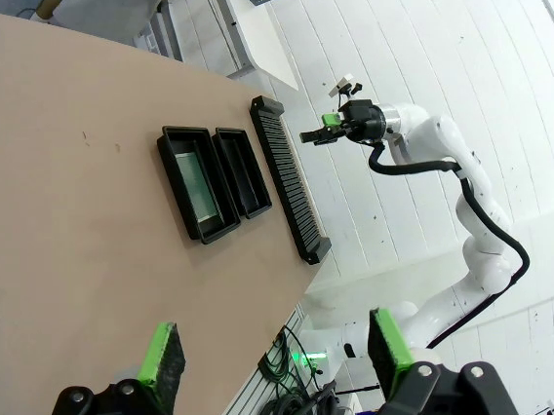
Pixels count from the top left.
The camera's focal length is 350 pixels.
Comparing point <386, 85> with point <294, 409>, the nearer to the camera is point <294, 409>.
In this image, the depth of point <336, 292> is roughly 85.7 in.
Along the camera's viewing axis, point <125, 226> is 16.2 in out.
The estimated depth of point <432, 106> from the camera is 72.1 in.
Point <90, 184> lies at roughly 14.8 in from the camera.
